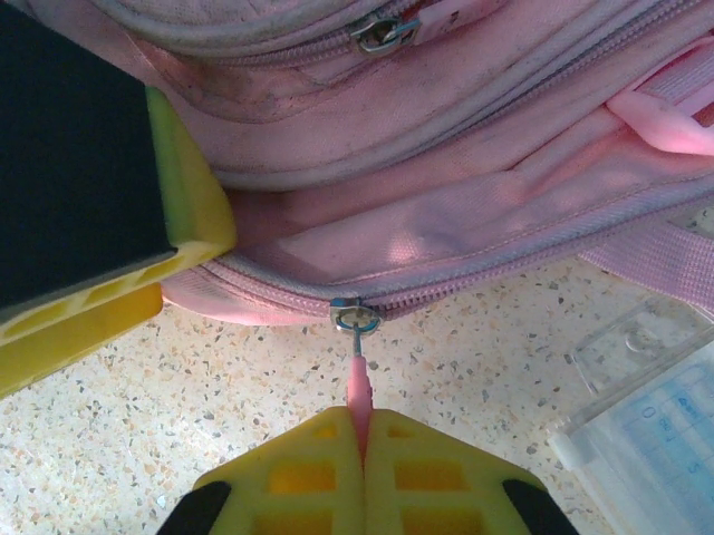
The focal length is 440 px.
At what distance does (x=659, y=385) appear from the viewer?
14.7 cm

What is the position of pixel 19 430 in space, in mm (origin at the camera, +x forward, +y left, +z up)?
(191, 150, -70)

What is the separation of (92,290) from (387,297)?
0.223ft

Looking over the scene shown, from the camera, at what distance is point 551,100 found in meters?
0.125

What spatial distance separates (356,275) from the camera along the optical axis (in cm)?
12.0

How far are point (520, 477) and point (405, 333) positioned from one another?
104 millimetres

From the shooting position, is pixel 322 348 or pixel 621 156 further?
pixel 322 348

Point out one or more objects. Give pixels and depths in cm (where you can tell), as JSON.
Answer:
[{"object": "clear plastic case", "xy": [636, 390]}, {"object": "pink strap", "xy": [658, 251], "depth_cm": 14.1}, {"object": "metal slider", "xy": [355, 315], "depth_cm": 11.3}]

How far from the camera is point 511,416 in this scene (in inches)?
6.07

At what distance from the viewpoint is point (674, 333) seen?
0.490ft

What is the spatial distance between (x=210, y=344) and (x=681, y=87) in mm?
182

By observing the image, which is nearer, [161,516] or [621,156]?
[621,156]

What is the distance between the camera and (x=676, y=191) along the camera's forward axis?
0.381 feet

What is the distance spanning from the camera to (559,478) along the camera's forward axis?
5.80 inches

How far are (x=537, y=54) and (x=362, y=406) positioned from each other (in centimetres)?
10.2

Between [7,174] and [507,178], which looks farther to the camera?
[507,178]

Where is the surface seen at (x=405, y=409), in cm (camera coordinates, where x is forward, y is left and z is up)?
(16.2, -1.7, -5.1)

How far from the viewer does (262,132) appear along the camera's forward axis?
0.131 meters
